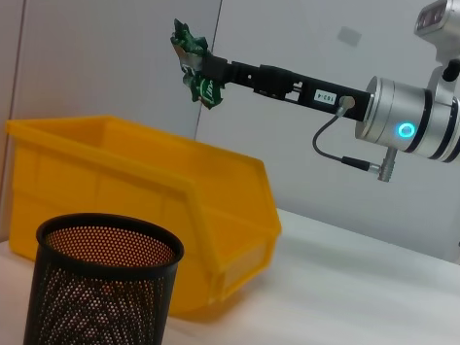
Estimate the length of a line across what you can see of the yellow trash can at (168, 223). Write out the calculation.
Actual size ≈ 24.3 cm
Edge pixels: (11, 176), (271, 254)
Size in pixels = √((271 − 11)² + (254 − 176)²) = 271 px
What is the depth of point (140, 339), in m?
0.335
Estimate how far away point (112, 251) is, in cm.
38.7
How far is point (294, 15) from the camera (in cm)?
85.5
